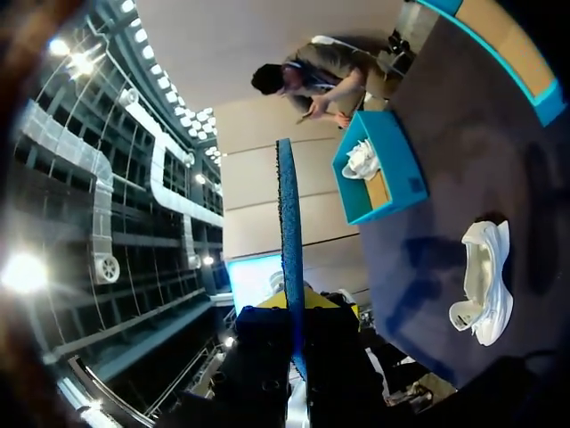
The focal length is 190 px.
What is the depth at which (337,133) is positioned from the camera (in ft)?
8.305

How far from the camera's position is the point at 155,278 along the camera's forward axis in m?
3.908

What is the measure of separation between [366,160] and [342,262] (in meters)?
1.682

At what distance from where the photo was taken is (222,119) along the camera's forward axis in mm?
2260

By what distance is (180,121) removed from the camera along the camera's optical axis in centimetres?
471.7

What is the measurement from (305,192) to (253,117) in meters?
1.314

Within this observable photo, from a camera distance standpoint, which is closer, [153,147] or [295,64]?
[295,64]

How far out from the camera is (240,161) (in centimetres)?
239.3

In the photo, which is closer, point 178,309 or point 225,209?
point 225,209

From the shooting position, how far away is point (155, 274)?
3.950m

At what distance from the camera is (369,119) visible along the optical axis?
1.562 feet

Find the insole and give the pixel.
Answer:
(288, 241)

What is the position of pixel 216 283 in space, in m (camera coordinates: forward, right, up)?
(6.288, -3.039, -2.424)

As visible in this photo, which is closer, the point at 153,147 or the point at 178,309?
the point at 153,147

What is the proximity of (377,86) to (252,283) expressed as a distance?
1.952m

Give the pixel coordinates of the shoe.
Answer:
(485, 280)

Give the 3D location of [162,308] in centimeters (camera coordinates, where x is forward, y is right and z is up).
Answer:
(385.7, -384.3, -251.9)

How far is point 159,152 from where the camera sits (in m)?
3.917

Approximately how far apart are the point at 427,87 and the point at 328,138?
2367 millimetres
